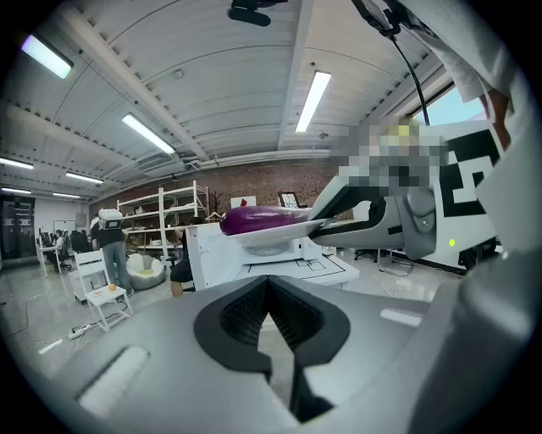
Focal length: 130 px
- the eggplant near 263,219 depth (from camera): 157 millimetres
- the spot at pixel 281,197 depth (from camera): 741 millimetres
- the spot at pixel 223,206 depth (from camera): 3124 millimetres
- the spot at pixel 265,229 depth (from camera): 150 millimetres
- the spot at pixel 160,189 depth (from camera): 2457 millimetres
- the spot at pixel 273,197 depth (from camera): 3238 millimetres
